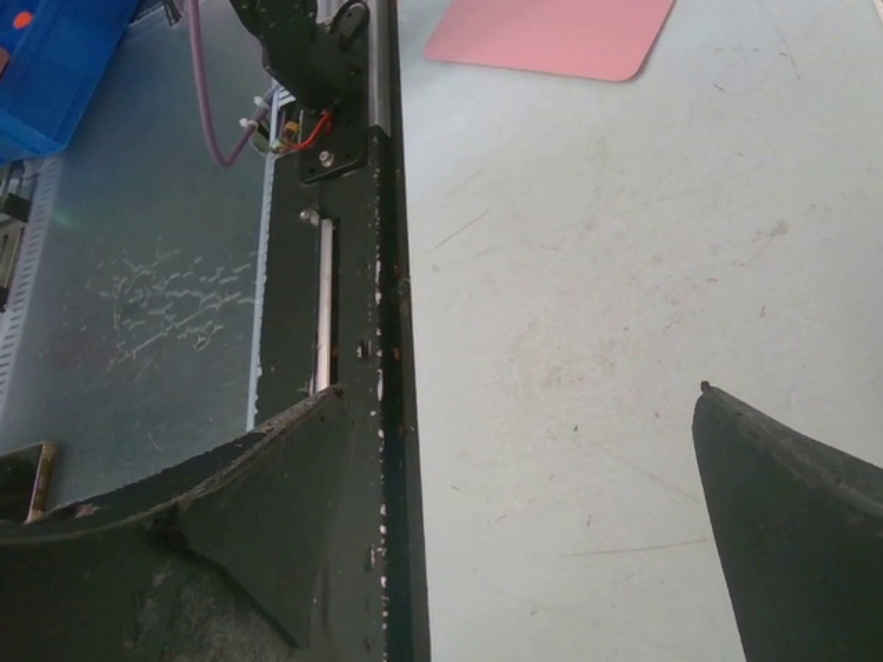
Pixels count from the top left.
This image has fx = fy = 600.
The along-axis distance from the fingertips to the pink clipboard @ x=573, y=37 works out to 41.6 cm.
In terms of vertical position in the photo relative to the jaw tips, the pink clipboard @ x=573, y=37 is further up.
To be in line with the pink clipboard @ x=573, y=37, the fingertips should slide 4.0 cm to the right.
